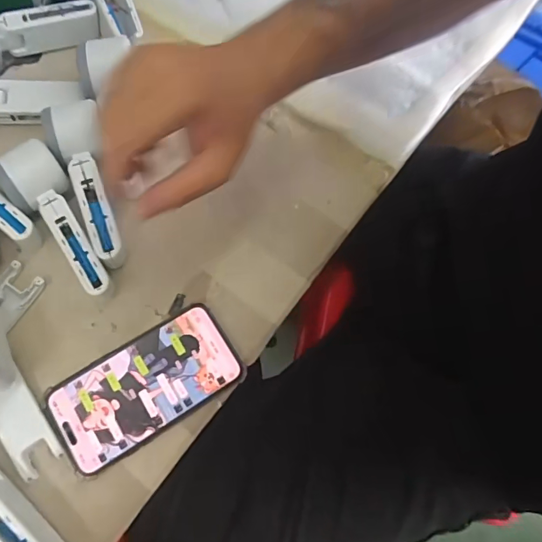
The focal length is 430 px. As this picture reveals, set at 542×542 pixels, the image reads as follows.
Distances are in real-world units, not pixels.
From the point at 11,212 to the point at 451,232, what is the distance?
1.373 ft

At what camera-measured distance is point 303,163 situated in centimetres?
45.5

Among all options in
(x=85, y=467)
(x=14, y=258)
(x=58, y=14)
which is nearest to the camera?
(x=85, y=467)

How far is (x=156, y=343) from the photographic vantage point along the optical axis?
0.37 m

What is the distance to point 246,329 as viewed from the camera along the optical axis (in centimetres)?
40.0

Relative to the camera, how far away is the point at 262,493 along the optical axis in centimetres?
40.8

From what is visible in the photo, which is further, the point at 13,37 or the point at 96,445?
the point at 13,37

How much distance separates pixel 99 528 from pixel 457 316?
0.37m

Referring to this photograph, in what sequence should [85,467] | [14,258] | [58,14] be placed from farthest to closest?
1. [58,14]
2. [14,258]
3. [85,467]

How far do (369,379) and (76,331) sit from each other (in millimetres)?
291

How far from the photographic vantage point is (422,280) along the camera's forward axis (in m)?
0.47

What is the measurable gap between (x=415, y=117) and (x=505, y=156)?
0.312 feet

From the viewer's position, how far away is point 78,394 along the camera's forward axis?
0.34 m

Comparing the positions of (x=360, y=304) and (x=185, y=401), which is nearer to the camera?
(x=185, y=401)

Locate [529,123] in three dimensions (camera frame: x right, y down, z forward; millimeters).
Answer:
(366, -221, 711)

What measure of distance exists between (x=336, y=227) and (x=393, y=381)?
0.16 meters

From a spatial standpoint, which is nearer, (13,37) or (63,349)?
(63,349)

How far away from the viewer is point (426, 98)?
0.51m

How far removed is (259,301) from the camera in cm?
40.9

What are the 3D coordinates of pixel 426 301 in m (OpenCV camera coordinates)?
(0.145, 0.028, 0.466)

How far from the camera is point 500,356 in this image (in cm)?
44.8

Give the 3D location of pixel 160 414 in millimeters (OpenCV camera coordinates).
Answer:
(-96, 120, 354)
